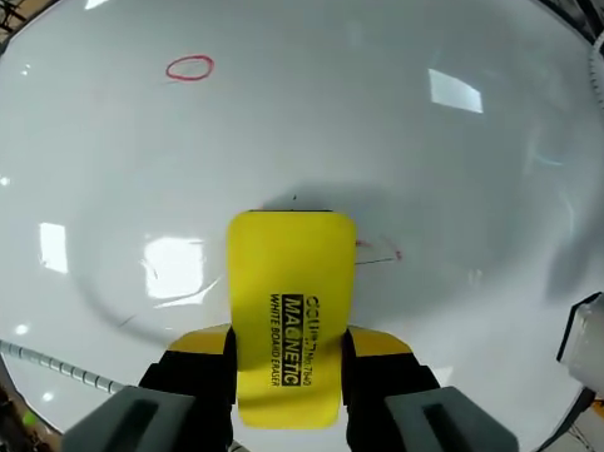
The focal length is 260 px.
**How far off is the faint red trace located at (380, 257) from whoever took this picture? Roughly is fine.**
132 mm

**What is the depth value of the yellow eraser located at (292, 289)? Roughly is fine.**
93 mm

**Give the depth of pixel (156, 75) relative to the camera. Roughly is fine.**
124 mm

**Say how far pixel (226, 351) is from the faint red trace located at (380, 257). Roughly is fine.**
87 mm

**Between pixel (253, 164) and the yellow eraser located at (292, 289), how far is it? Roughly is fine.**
68 mm

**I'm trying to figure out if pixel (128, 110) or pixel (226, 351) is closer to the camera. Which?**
pixel (226, 351)

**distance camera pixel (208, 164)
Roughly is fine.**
129 mm

